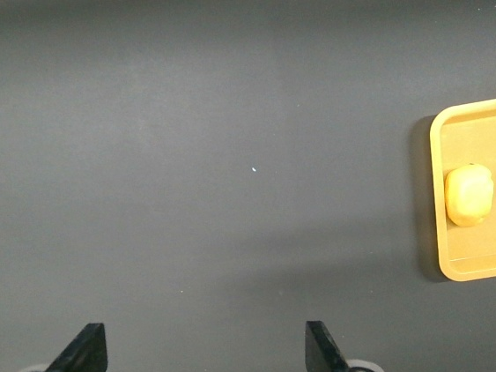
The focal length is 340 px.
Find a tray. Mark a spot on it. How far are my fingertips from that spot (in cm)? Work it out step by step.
Where the fingertips would meet: at (206, 344), depth ≈ 16.4 cm
Tray: at (469, 132), depth ≈ 50.7 cm
Ahead = object depth - fingertip depth = 50.7 - 16.4 = 34.3 cm
Right of the fingertips ≈ 37.2 cm
Down from the fingertips ≈ -18.6 cm
Straight-line distance = √(ahead² + right² + down²) = √(34.3² + 37.2² + (-18.6)²) = 53.9 cm
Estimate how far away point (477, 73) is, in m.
0.497
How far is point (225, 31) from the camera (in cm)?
48.7
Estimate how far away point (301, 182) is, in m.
0.521
